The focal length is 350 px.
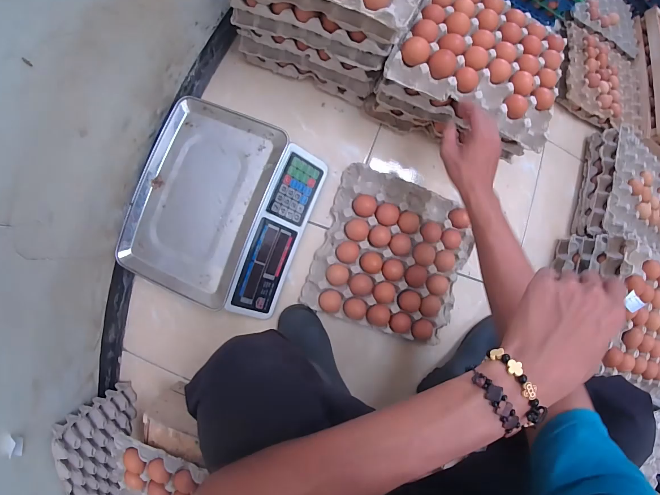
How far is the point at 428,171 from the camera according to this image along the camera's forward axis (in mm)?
714

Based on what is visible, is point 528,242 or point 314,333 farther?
point 528,242

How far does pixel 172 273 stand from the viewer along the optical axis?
0.563m

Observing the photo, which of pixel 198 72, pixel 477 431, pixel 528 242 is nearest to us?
pixel 477 431

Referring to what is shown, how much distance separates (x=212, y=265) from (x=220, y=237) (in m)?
0.049

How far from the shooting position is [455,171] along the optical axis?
0.437 meters

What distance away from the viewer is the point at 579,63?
66.0 cm

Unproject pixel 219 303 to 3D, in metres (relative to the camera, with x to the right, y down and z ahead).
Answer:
(-0.191, 0.094, 0.567)

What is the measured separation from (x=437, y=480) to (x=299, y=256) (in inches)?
18.67

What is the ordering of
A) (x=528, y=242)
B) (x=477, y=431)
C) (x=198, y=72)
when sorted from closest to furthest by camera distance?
1. (x=477, y=431)
2. (x=198, y=72)
3. (x=528, y=242)

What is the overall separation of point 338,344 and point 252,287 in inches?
7.71

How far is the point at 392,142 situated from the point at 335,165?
0.444ft

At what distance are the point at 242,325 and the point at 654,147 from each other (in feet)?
3.904

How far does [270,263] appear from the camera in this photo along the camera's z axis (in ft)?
2.093

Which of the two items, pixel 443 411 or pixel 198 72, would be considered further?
pixel 198 72

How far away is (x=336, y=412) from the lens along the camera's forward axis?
0.266 metres

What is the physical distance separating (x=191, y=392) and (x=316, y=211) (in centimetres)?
46.7

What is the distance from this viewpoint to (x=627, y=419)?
9.78 inches

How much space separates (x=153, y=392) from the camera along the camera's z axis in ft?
2.187

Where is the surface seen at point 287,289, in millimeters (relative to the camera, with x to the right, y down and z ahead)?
(-84, 81, 677)

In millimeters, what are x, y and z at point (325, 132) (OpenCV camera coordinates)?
(-16, -234, 692)

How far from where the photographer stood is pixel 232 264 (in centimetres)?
57.2

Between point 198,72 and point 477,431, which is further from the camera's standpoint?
point 198,72
